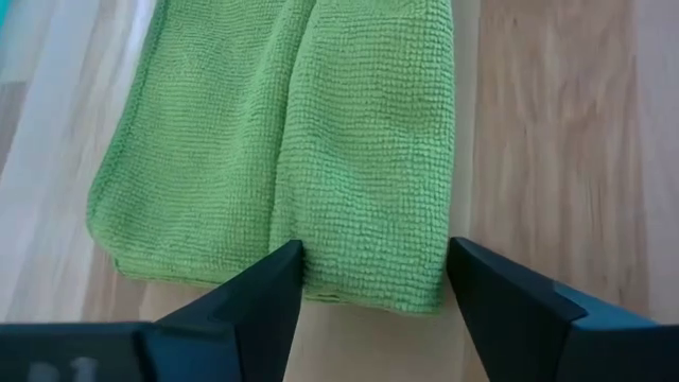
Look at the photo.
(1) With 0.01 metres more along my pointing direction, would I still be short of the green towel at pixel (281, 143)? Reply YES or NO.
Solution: YES
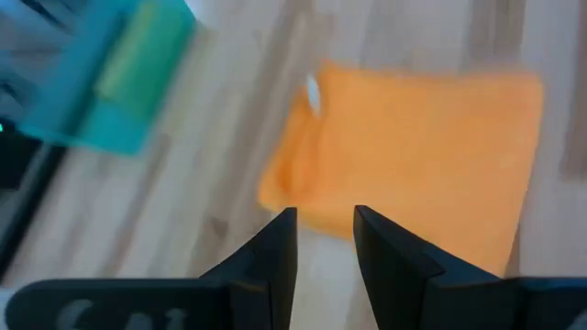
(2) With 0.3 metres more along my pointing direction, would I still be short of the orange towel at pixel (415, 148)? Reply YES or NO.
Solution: NO
